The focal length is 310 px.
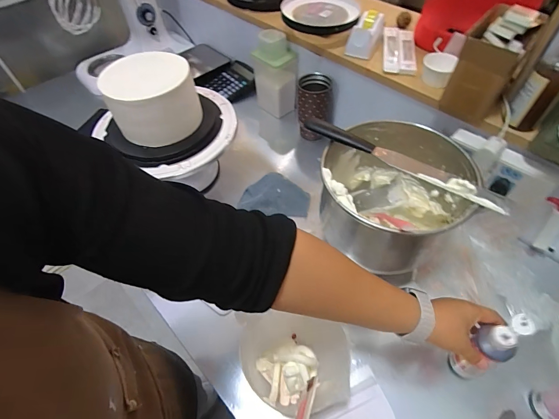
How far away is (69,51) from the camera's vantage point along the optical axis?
1.26 m

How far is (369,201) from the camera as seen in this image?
2.148 ft

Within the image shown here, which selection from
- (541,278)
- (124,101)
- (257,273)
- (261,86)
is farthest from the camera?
(261,86)

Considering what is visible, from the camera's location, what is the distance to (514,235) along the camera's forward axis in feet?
1.87

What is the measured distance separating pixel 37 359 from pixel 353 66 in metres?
0.71

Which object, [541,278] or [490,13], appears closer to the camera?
[490,13]

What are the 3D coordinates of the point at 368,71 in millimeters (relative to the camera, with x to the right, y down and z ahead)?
(187, -289, 658)

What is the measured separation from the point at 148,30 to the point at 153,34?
0.02 meters

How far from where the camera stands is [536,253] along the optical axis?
24.58 inches

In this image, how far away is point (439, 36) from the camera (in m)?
0.64

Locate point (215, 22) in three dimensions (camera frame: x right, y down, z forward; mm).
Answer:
(-212, -619, 1036)

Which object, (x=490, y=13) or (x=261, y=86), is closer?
(x=490, y=13)

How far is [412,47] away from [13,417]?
0.82 meters

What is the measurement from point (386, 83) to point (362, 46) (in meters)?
0.09

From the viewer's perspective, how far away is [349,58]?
687mm

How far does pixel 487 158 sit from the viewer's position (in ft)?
1.69

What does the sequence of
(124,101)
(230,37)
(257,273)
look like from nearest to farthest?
(257,273)
(124,101)
(230,37)

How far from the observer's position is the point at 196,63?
101.8 centimetres

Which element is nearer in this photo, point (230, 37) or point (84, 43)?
point (230, 37)

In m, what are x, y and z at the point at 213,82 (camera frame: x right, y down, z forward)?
(-0.207, -0.403, 0.992)

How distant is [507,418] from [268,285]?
448 mm

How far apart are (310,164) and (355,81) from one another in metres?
0.23

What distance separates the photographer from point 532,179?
52.4 cm
